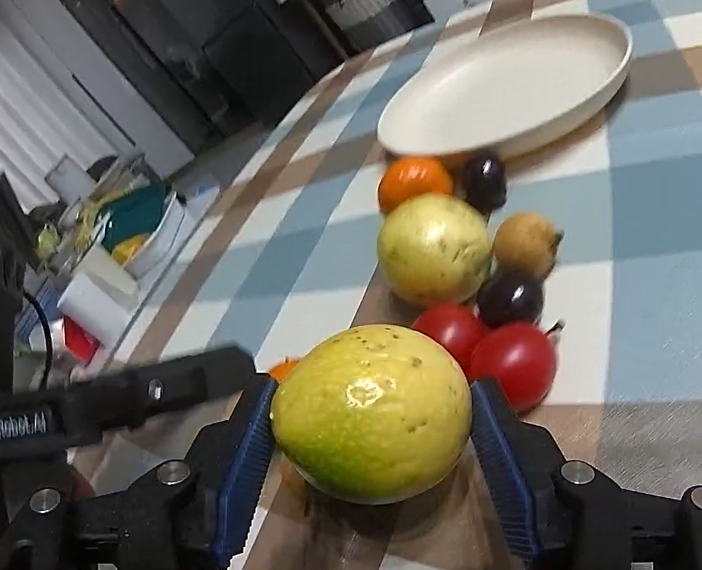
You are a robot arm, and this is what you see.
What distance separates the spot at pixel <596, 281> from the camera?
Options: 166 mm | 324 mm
166 mm
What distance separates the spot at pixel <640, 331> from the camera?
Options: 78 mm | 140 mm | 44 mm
140 mm
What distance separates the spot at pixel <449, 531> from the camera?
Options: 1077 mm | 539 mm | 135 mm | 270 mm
135 mm
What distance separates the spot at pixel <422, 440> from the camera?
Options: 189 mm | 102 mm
102 mm
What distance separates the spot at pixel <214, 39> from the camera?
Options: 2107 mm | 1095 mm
2107 mm
